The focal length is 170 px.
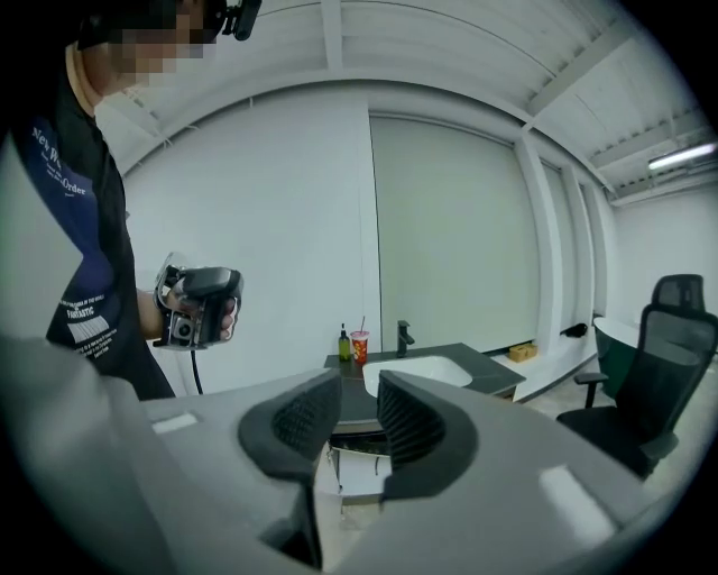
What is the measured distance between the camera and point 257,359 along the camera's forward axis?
0.889 m

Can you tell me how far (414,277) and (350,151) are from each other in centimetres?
88.5

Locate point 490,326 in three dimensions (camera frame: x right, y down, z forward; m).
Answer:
(0.974, 0.295, 1.090)

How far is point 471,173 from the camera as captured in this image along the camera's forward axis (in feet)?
3.426

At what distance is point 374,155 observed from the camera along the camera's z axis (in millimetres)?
1008

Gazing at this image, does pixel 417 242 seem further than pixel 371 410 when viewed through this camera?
Yes

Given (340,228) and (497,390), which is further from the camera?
(340,228)

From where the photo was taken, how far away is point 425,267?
41.39 inches

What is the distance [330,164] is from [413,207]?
585 millimetres

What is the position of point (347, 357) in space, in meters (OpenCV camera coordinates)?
(-0.072, 0.340, 0.782)

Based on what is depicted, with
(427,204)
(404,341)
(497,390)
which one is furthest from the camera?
(427,204)

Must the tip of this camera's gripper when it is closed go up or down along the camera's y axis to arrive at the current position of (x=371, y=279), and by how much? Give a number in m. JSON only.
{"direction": "up", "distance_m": 0.096}

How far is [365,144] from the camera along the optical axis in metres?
0.867

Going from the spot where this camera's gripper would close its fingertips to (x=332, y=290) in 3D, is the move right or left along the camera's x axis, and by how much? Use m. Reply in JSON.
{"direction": "left", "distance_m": 0.150}

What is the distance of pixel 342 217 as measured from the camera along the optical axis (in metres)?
0.879

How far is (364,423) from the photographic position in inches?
15.41

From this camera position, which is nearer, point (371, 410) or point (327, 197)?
point (371, 410)

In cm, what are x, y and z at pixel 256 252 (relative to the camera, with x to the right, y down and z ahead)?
(-60.1, -20.0, 86.3)

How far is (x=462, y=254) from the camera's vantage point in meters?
1.060

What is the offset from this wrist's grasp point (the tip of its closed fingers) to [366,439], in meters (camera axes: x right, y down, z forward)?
(0.019, 0.404, 0.302)

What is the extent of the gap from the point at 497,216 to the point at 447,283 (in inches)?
28.64

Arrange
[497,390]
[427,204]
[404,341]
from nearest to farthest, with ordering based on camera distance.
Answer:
[497,390] → [404,341] → [427,204]

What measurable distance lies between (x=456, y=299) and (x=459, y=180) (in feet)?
2.904

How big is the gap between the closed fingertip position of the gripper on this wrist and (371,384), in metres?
0.562

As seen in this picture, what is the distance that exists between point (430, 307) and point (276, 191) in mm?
1189

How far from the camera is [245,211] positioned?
0.848 meters

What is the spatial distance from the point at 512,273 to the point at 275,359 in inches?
70.61
